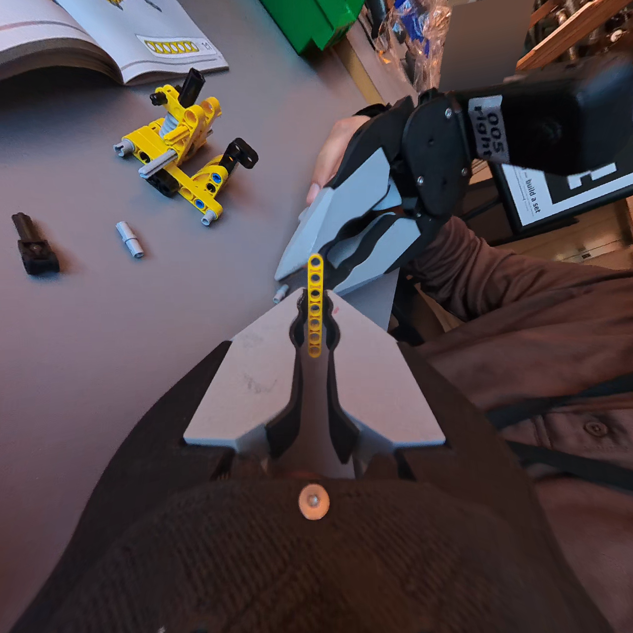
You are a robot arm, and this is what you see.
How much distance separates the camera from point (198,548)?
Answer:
~44 millimeters.
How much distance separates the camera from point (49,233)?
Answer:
~104 millimeters.
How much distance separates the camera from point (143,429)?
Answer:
~66 millimeters.
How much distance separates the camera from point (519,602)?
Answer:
~39 millimeters.
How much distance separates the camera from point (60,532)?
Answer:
~82 millimeters.
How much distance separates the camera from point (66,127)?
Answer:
~121 millimeters.
